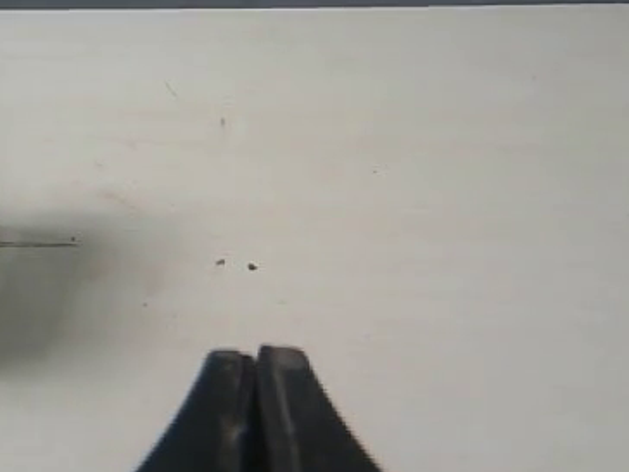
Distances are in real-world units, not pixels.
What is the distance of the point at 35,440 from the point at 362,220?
19.4cm

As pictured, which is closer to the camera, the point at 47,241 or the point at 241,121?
the point at 47,241

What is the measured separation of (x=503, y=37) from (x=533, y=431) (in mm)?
352

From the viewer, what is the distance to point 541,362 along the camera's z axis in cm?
36.6

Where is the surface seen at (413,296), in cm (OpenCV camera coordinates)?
(4.5, 2.7, 39.7)

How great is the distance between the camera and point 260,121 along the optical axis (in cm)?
52.2

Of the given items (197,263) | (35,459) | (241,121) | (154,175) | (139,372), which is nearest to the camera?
(35,459)

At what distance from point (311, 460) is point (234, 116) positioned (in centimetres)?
45.3

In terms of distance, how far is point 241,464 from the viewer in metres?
0.089

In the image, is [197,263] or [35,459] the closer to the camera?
[35,459]

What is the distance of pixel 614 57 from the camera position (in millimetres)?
582

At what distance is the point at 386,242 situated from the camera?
1.403ft

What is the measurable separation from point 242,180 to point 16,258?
0.128m

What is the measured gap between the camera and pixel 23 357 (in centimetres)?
36.8

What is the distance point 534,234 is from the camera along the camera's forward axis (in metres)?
0.434

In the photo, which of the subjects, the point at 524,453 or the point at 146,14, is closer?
the point at 524,453

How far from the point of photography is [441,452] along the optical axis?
1.080ft

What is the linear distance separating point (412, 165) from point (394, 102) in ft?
0.236

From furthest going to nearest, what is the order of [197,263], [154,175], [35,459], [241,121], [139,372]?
1. [241,121]
2. [154,175]
3. [197,263]
4. [139,372]
5. [35,459]

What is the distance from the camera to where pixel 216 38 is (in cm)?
61.7

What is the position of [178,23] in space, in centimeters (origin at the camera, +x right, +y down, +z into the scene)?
(-10.4, -16.3, 64.0)

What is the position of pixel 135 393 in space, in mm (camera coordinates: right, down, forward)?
(-74, 64, 351)

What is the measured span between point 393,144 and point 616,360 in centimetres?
18.7
